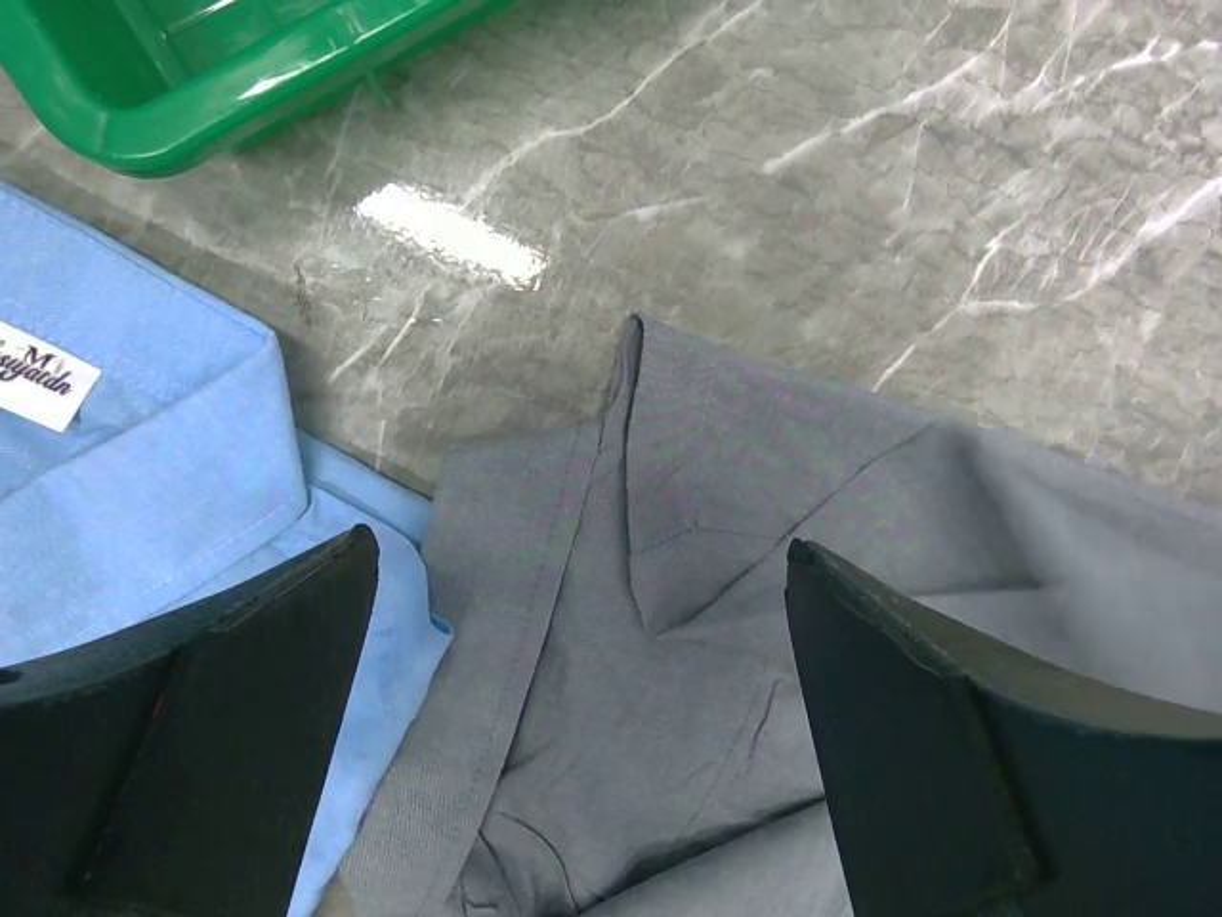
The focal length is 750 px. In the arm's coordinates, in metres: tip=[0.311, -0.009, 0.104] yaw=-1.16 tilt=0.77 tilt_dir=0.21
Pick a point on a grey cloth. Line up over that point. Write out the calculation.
Grey cloth: pixel (604, 759)
Spot straight below the gripper: (537, 485)
Offset right in the picture ≈ 0.024 m
Offset up in the picture ≈ -0.097 m
Picture right, in the arm's axes = (cos(yaw), sin(yaw)) = (cos(-1.16), sin(-1.16)) = (0.399, -0.917)
Picture up, in the arm's axes = (-sin(yaw), cos(yaw)) = (0.917, 0.399)
Move = offset right · picture right + offset up · picture up = 0.024 · (0.399, -0.917) + (-0.097) · (0.917, 0.399) = (-0.079, -0.061) m
New position = tip + move = (0.311, -0.009) + (-0.079, -0.061) = (0.232, -0.070) m
Distance to move = √((-0.079)² + (-0.061)²) = 0.100 m
Lined up before the move (within 0.02 m)? 0.100 ≥ 0.02, so no
